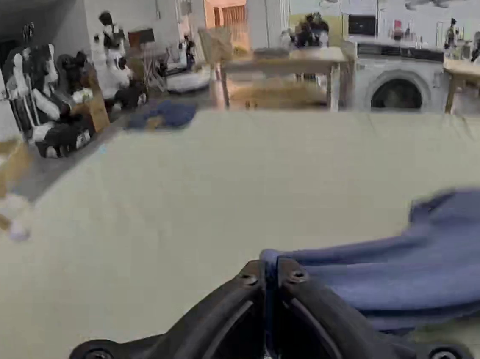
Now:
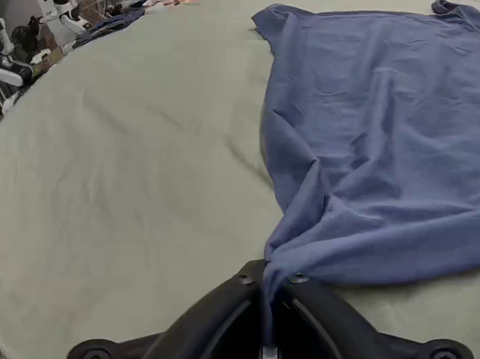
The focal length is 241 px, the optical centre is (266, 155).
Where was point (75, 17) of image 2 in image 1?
[121, 66]
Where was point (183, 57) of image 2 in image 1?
[260, 231]
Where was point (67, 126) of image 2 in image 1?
[145, 278]
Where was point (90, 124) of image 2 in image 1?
[175, 293]
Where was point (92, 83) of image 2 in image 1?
[161, 222]
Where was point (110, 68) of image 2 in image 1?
[178, 206]
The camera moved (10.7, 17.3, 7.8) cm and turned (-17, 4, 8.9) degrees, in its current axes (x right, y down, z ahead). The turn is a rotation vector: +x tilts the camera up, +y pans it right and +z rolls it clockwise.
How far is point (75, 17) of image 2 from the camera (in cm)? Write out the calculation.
In image 1: (121, 66)
Lens distortion: too large to triangulate
Depth by eye ≈ 232.1 cm
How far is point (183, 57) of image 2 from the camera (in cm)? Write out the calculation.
In image 1: (260, 231)
Lens distortion: too large to triangulate
Depth by eye ≈ 36.1 cm
